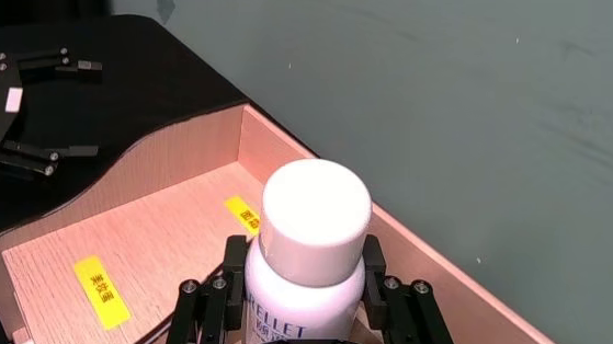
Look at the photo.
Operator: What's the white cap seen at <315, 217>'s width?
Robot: It measures about 3.2 cm.
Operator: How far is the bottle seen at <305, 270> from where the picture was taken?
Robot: Close to 12.8 cm.
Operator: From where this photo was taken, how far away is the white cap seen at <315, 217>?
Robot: 12.9 cm from the camera.
